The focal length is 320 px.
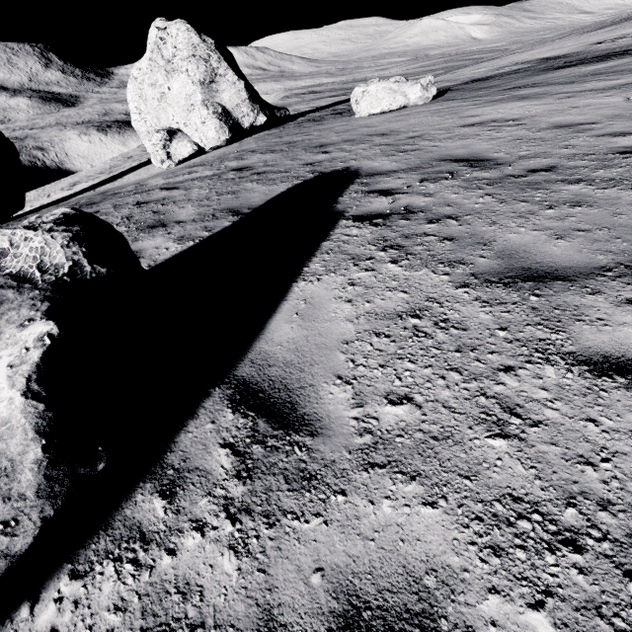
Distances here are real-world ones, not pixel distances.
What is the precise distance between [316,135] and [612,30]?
22.3m

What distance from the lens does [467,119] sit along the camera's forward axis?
27.6ft

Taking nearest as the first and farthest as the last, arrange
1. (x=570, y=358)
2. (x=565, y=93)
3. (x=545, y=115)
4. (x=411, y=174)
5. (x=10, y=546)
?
1. (x=10, y=546)
2. (x=570, y=358)
3. (x=411, y=174)
4. (x=545, y=115)
5. (x=565, y=93)

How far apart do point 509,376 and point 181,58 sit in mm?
19510

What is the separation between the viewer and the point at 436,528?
1.50 metres

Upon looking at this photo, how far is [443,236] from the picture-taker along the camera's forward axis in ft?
11.8

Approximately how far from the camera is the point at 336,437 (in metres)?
1.95

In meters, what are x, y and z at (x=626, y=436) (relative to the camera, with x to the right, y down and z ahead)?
(1.62, 0.63, 1.65)

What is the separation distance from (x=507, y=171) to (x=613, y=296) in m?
3.39

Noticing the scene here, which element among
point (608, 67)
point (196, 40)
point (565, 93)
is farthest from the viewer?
point (196, 40)

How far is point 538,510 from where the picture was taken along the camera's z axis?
149 centimetres

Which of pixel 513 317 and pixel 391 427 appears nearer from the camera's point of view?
pixel 391 427

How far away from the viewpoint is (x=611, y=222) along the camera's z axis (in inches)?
128

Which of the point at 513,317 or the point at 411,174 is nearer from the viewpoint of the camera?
the point at 513,317

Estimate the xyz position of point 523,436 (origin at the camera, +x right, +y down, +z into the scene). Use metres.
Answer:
(1.15, 0.67, 1.75)

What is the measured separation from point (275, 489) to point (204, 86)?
62.2 feet

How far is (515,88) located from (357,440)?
1436 centimetres

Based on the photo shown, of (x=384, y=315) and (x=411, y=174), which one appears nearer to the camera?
(x=384, y=315)

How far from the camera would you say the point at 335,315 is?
2838 millimetres

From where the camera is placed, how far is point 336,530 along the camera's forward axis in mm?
1571

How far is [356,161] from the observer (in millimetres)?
7059

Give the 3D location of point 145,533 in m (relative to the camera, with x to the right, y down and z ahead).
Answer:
(-0.92, 1.18, 1.71)

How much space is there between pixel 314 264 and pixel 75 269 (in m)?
2.18
